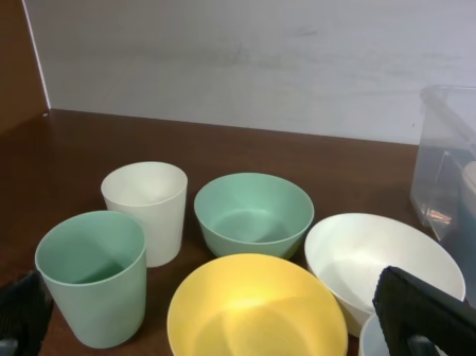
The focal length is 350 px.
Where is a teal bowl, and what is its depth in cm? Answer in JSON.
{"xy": [253, 208], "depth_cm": 41.0}
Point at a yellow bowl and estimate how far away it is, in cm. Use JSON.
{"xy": [253, 308], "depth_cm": 28.7}
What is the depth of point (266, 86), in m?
0.597
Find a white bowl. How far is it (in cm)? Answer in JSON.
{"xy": [357, 243], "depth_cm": 34.1}
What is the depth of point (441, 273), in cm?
28.5
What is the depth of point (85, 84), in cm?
68.9
